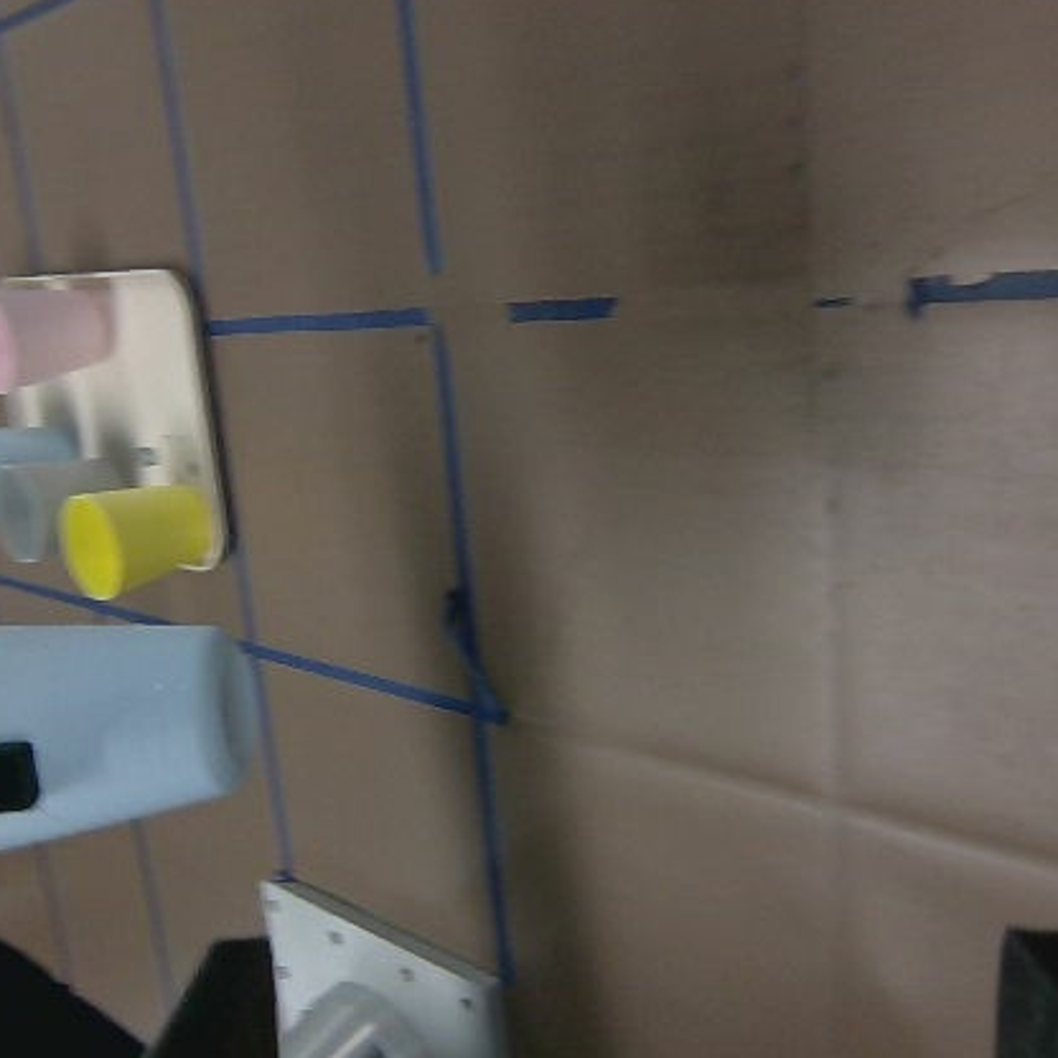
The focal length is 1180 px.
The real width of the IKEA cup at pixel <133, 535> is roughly 2.6 in.
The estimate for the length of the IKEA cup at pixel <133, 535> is 4.1 in.
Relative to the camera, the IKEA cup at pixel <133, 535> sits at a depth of 31.9 in.
